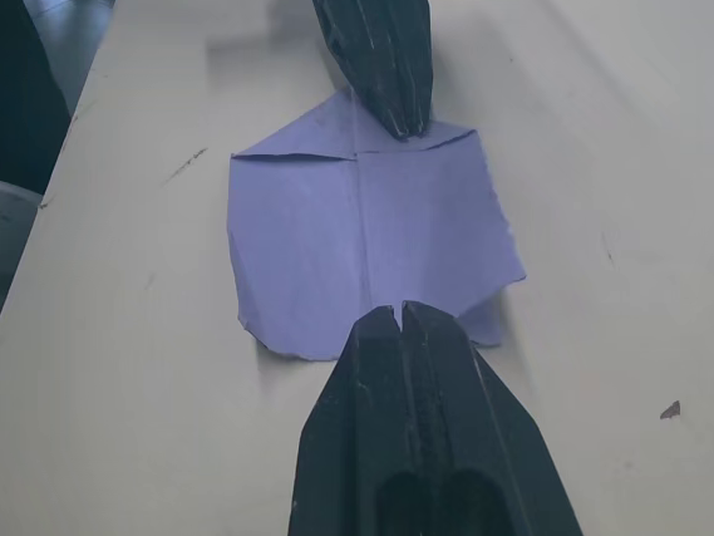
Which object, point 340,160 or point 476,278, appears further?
point 340,160

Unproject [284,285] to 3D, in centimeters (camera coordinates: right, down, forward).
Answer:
(-2.0, 0.5, 13.3)

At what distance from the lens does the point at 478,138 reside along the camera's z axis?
16.5 centimetres

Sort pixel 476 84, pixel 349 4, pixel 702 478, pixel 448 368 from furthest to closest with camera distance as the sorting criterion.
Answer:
pixel 476 84 → pixel 349 4 → pixel 702 478 → pixel 448 368

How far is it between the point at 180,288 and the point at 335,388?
0.076 m

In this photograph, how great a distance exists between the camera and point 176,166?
0.159m

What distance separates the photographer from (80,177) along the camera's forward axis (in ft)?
0.509

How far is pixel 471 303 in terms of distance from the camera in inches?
4.98

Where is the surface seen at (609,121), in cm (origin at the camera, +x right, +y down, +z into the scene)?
(9.4, -5.5, 18.1)

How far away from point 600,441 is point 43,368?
0.134 meters

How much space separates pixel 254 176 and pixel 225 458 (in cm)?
8.6

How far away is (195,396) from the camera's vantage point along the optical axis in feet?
0.382

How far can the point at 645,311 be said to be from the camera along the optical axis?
0.441 feet

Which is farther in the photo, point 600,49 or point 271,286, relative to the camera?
point 600,49

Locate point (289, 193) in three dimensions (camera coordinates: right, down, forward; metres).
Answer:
(-0.021, -0.023, 0.152)

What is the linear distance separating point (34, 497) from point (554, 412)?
11.7 cm

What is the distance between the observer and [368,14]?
6.12 inches

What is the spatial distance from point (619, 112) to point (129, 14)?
0.675ft

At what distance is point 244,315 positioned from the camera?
0.127 metres

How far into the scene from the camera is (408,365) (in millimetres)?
73

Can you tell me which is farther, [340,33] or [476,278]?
[340,33]

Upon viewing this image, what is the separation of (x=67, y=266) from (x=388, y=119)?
107 millimetres

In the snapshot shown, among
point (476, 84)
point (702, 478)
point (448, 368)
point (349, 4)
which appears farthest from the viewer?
point (476, 84)
